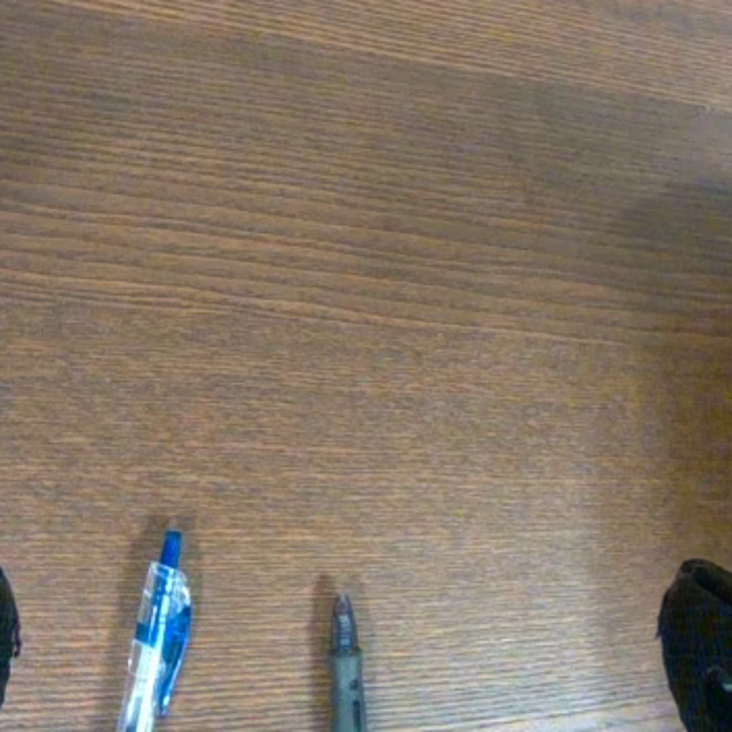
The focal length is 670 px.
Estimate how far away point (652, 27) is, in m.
0.28
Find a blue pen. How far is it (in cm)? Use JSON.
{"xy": [162, 639], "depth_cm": 20.3}
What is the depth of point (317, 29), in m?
0.25
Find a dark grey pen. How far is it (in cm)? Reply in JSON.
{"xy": [344, 650], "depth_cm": 21.7}
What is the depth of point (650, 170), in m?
0.27
